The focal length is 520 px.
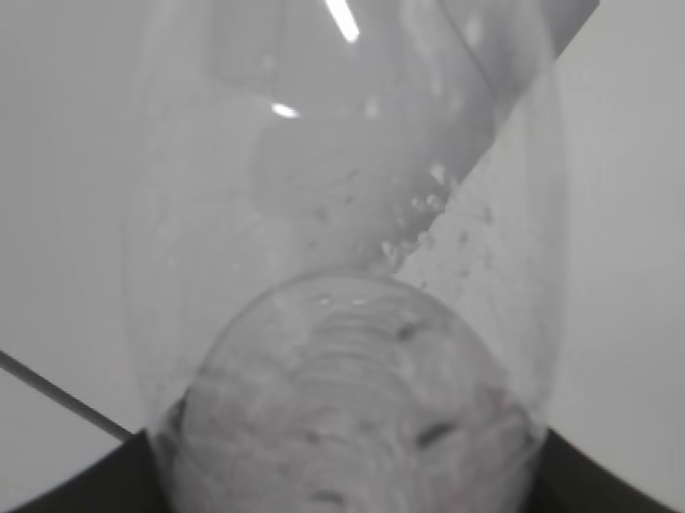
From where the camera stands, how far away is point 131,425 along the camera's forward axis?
0.309 metres

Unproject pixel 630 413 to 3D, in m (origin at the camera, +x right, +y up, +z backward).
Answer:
(0.126, -0.076, -0.232)

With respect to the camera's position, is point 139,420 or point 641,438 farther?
point 139,420

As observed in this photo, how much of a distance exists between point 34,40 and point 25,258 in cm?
11.0

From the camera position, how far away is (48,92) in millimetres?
271

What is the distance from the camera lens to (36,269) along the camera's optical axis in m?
0.275

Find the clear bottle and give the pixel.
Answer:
(343, 268)

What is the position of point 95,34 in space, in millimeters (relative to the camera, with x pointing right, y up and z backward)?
(-130, 108, -281)

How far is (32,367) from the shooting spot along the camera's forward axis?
0.913ft

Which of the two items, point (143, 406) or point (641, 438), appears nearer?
point (641, 438)

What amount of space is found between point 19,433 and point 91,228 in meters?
0.113

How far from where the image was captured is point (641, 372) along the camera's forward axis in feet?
0.793

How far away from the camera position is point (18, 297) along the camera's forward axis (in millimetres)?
272

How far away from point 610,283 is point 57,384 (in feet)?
0.992

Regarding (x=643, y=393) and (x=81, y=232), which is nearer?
(x=643, y=393)

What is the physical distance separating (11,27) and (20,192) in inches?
3.19

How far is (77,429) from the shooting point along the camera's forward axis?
29.3 centimetres

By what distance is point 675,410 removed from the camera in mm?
221
